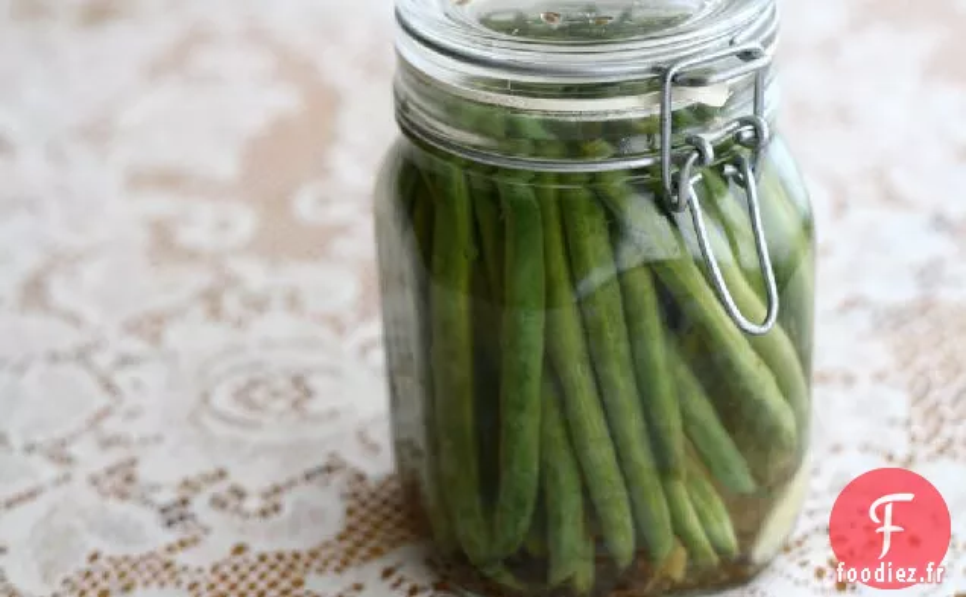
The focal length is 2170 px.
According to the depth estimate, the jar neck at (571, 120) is 0.53 m from the camera.
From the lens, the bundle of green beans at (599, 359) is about 0.54 m away.
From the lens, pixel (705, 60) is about 0.52 m away.
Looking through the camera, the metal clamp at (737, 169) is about 0.55 m away.
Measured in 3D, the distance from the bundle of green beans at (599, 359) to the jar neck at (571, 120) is 0.06 m.
